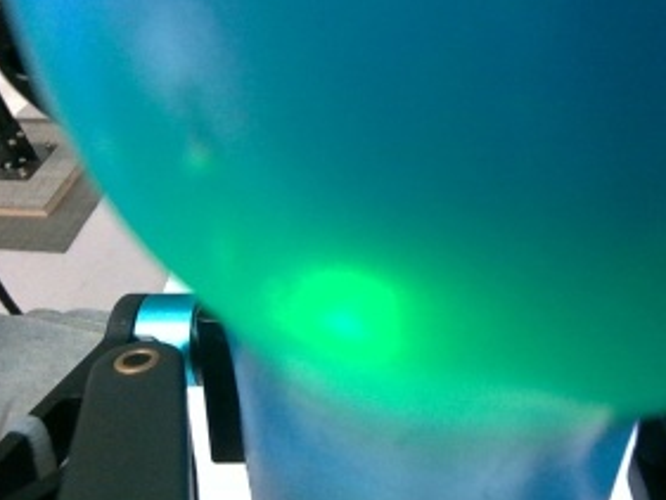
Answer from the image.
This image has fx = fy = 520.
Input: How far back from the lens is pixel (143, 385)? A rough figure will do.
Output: 3 inches
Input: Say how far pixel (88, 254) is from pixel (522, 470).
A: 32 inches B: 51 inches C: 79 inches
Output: B: 51 inches
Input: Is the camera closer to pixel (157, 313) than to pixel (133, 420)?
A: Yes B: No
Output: B: No
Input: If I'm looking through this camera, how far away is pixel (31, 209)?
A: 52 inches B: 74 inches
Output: A: 52 inches
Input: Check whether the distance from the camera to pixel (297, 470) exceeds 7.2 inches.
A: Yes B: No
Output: B: No
